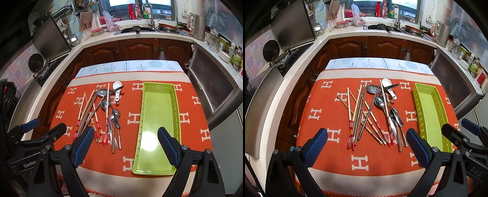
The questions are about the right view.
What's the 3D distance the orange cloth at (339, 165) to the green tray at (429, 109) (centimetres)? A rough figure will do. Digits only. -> 39
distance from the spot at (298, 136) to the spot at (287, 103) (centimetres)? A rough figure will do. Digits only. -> 14
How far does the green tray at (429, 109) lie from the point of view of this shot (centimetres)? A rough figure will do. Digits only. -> 32
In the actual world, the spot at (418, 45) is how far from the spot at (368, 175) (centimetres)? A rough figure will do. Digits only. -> 105
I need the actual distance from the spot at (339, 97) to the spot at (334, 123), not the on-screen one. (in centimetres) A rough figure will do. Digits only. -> 11
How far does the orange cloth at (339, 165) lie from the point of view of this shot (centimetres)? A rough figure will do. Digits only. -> 22
